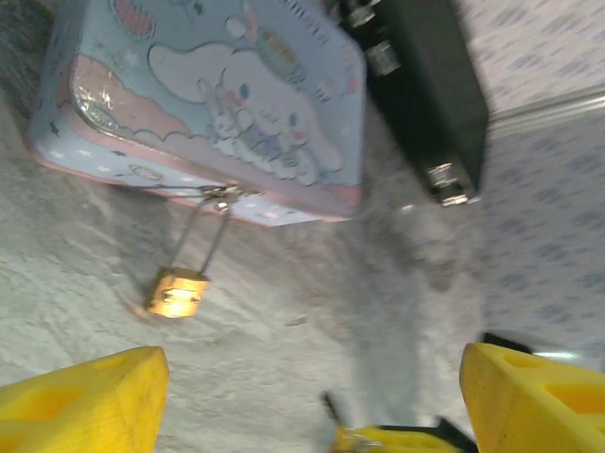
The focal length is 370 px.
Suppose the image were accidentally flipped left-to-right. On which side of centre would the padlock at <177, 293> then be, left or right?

right

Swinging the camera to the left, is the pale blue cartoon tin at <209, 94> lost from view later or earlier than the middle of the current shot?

later

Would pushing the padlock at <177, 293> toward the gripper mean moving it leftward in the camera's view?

no

